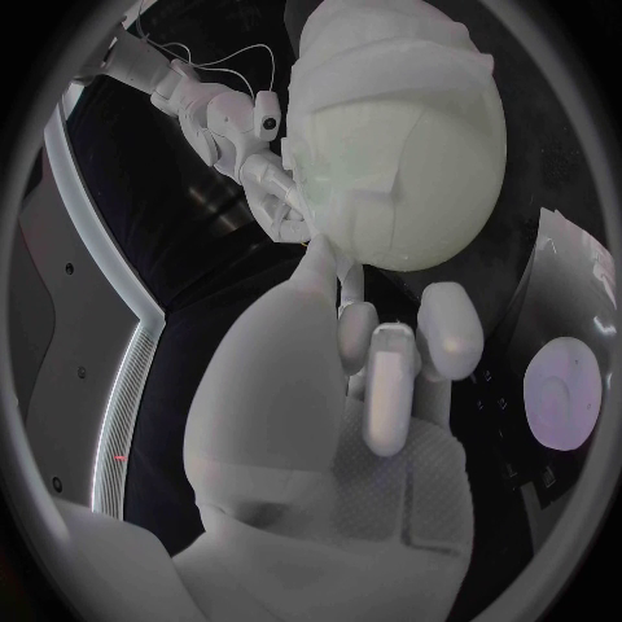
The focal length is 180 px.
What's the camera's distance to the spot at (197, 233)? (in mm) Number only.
962
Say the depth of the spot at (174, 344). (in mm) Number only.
993
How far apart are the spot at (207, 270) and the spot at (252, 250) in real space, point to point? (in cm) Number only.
35.6
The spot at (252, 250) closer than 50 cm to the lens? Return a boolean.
False
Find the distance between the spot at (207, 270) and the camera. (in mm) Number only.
1112
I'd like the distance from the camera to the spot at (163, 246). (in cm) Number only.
94.5
